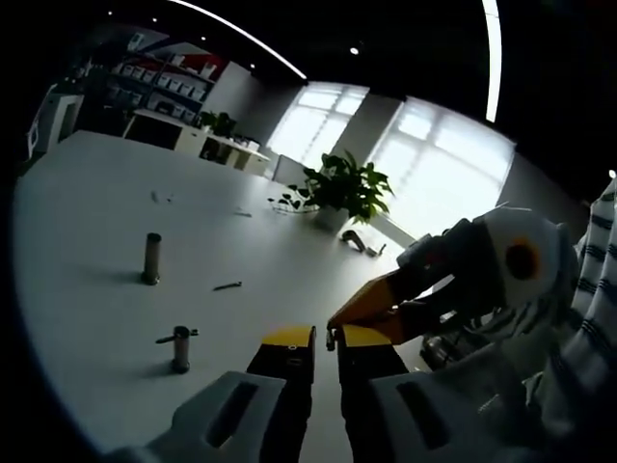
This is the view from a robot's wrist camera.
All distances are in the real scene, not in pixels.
(1) Estimate the distance that separates point (342, 168) and point (309, 116).
Solution: about 337 cm
(2) camera to point (450, 274) distance pls
Solution: about 13 cm
(3) In three-dimensional space, how far apart are point (447, 129) and point (215, 146)?
Solution: about 404 cm
(4) Need to know the nearer one: point (185, 98) or point (342, 168).
Solution: point (342, 168)
